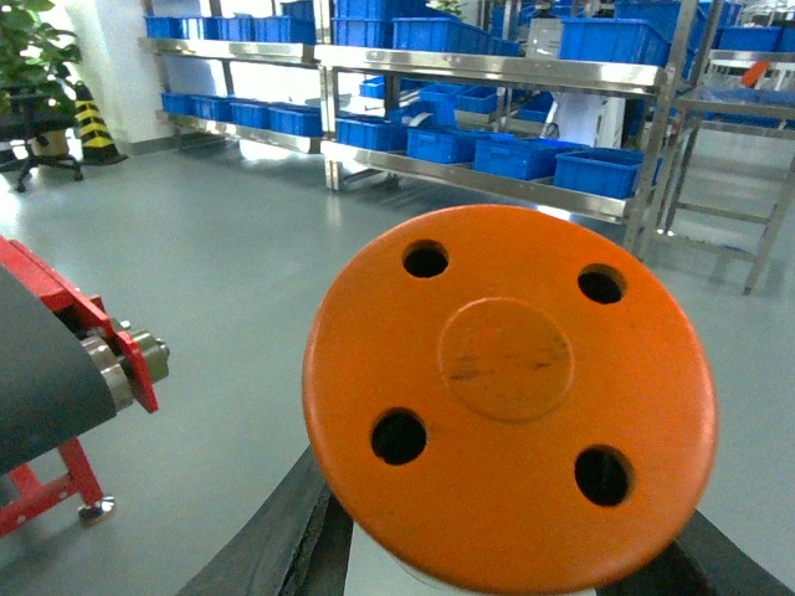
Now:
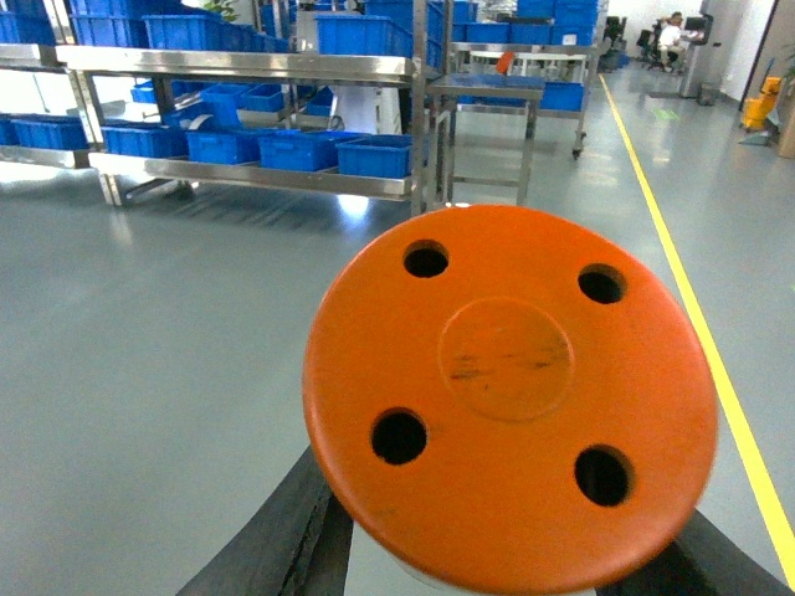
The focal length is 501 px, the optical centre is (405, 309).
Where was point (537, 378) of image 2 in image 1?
moved
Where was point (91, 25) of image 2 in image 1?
[347, 27]
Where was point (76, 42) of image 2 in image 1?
[332, 42]
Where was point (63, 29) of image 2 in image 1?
[324, 30]
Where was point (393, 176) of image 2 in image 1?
[613, 196]
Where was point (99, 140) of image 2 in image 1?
[332, 130]
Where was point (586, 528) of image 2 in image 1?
on the gripper
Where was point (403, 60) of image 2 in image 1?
[654, 69]
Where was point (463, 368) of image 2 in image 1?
moved
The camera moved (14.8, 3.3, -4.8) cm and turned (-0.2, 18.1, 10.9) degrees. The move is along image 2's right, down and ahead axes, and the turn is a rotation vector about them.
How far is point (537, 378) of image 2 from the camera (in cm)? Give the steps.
In image 1: it moved, so can't triangulate
Estimated depth ≈ 8.0 cm
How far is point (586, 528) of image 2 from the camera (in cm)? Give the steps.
In image 1: it moves with the camera, so can't triangulate
Estimated depth ≈ 7.1 cm
